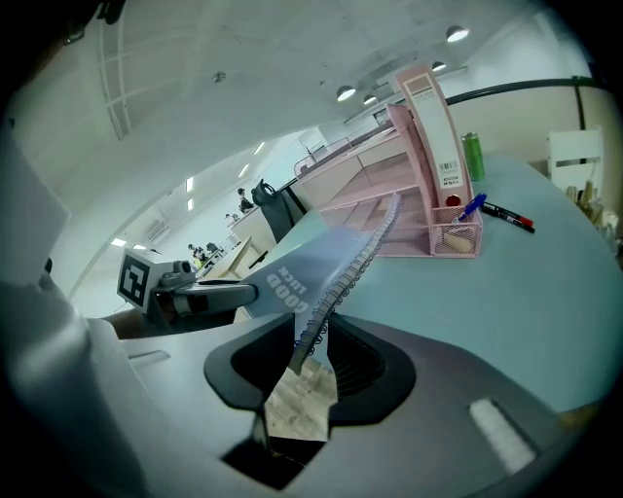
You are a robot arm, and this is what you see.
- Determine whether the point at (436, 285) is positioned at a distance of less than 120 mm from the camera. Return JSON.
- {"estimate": false}
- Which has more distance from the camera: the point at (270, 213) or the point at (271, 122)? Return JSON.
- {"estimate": "point at (271, 122)"}
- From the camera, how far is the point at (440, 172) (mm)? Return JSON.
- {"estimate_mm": 194}
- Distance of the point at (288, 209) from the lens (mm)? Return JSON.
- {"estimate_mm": 970}
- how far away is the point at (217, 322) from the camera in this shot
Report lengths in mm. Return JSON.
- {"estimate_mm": 161}
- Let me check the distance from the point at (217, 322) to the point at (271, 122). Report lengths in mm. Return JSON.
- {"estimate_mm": 3912}
